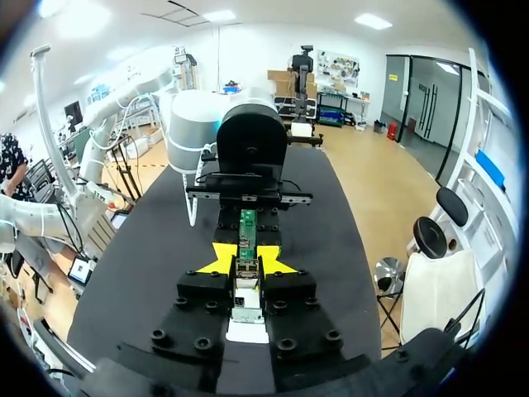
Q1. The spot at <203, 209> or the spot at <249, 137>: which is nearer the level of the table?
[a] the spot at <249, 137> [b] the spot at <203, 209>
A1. b

